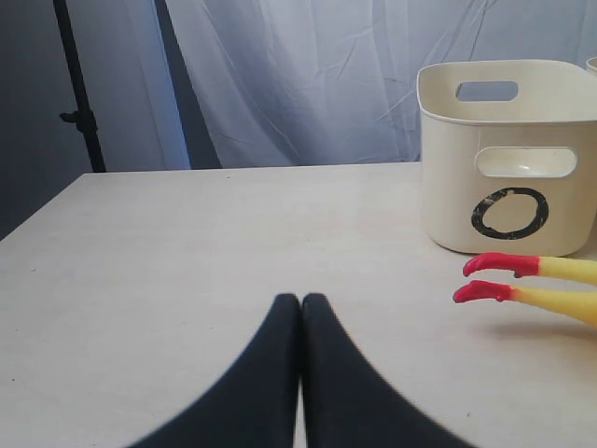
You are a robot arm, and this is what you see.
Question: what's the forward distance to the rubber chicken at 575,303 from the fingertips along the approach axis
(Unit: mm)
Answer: 201 mm.

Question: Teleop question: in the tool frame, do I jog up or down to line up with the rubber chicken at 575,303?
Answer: Move down.

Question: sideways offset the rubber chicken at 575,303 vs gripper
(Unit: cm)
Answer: It's 20.8 cm to the right.

